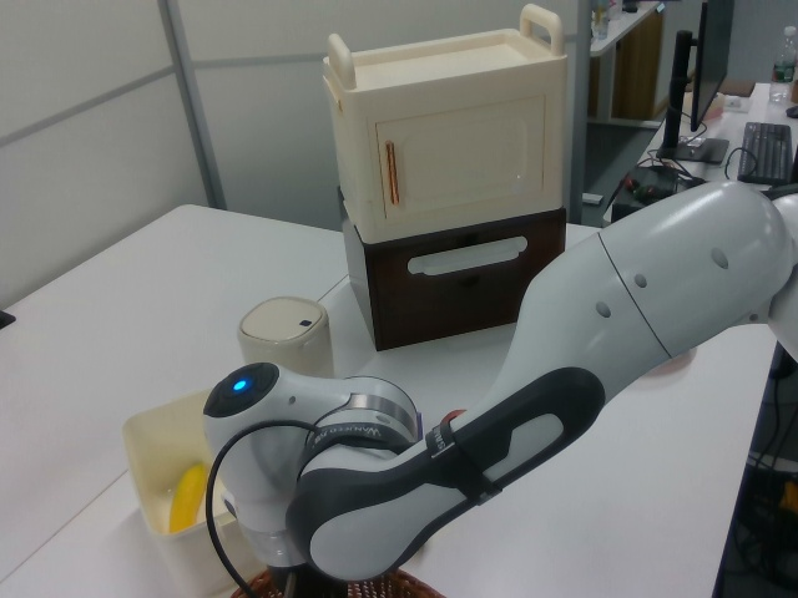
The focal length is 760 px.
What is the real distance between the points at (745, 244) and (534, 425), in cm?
18.6
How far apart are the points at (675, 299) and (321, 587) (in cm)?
42.2
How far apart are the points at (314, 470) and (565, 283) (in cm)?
23.4
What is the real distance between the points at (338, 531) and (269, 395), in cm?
12.8
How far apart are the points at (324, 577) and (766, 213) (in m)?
0.490
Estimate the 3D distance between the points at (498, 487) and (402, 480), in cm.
7.0
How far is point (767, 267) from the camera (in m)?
0.511
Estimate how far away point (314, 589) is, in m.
0.710
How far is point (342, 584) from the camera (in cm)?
78.9
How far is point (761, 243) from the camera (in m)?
0.507
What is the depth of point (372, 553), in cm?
54.8
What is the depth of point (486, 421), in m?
0.527
